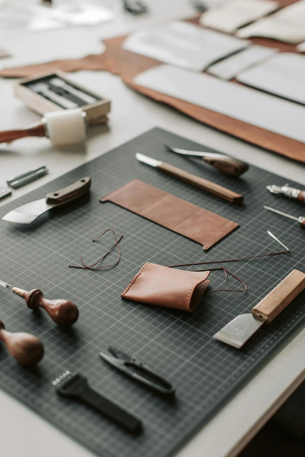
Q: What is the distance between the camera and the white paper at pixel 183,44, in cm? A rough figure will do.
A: 156 cm
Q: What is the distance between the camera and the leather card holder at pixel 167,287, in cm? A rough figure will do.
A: 94 cm
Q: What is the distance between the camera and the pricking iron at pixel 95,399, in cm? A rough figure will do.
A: 83 cm
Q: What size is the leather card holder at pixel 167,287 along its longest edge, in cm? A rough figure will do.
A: 10 cm
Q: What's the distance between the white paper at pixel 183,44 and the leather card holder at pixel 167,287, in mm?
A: 766 mm
